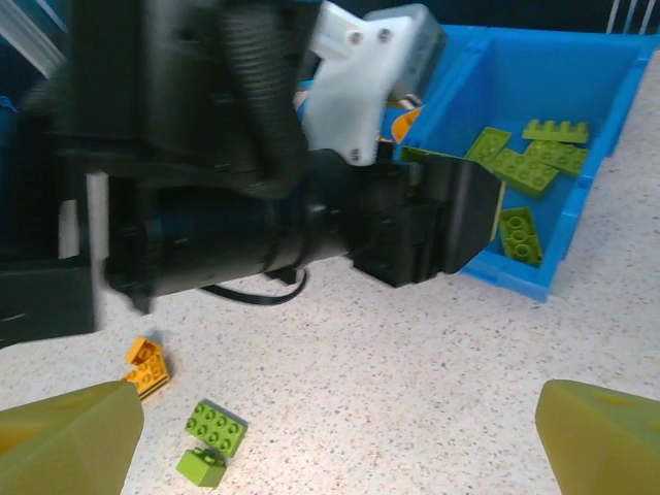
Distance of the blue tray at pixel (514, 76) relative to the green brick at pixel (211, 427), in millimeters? About 491 millimeters
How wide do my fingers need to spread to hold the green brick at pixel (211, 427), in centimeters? About 3.1 centimeters
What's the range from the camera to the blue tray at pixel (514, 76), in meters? About 0.437 meters
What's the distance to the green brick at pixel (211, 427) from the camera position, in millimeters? About 409 millimeters
